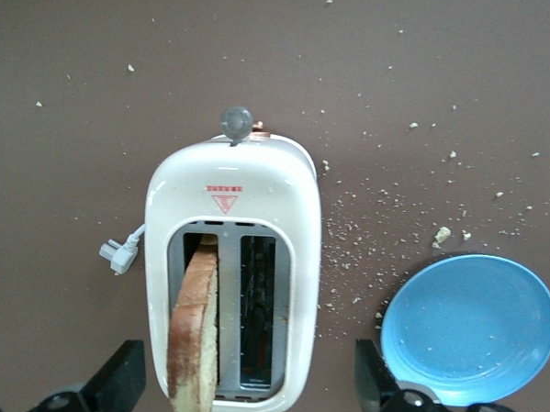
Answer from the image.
The camera depth at point column 438, row 128 is 37.9 cm.
Point column 281, row 212 lies at roughly 24.2 cm from the camera.
Point column 194, row 285 and point column 66, row 252 sit about 29.2 cm from each other.
